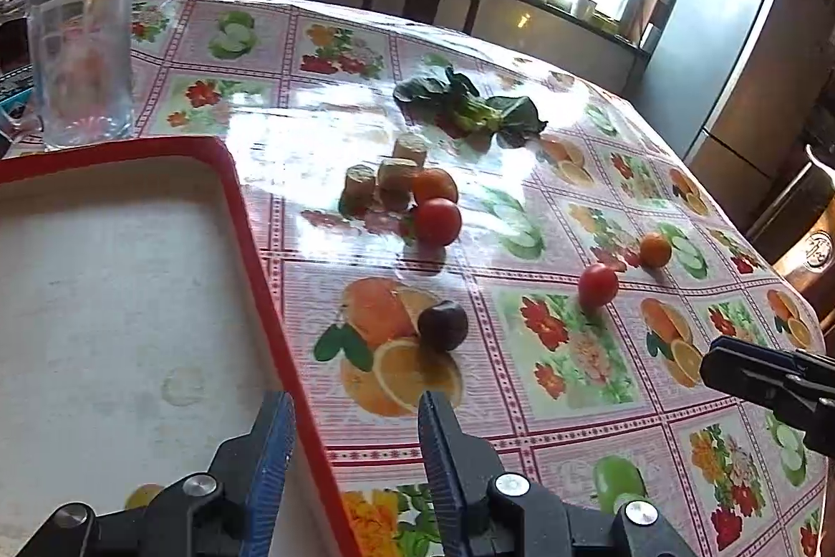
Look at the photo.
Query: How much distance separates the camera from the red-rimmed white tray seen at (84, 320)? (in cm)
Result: 19.5 cm
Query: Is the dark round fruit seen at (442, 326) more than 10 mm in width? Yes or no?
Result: yes
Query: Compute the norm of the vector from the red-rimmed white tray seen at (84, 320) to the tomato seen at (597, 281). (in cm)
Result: 32.1 cm
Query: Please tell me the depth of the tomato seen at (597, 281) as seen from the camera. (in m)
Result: 0.278 m
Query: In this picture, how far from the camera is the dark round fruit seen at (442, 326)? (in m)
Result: 0.225 m
